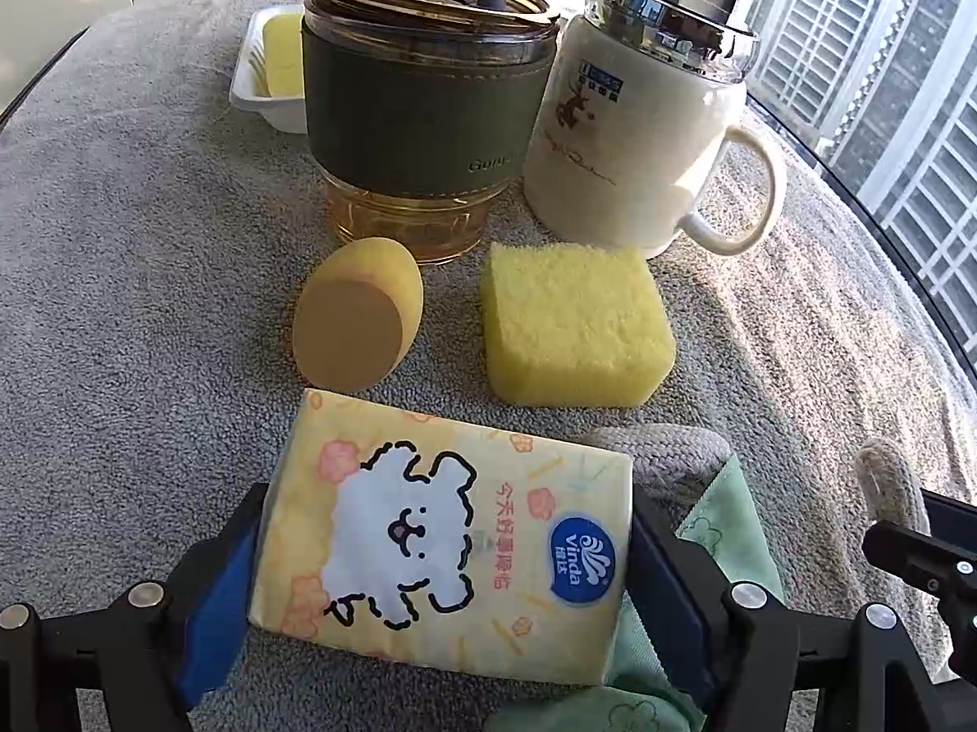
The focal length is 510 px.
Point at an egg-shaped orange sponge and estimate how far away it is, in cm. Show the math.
Position in the image: (354, 318)
Endpoints: (295, 300), (418, 328)
Span in the image = √((418 − 295)² + (328 − 300)²) = 126 px
Physical span ≈ 3.9 cm
Depth = focal length × physical span ÷ span in the image = 510 × 3.9 ÷ 126 = 15.8 cm
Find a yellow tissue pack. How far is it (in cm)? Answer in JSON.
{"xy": [441, 533], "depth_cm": 9.4}
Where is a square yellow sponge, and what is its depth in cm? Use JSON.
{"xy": [576, 336], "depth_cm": 15.9}
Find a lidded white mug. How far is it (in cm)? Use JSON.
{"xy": [638, 130], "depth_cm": 16.9}
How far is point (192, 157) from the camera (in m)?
0.230
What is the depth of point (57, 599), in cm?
10.9
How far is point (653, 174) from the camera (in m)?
0.181
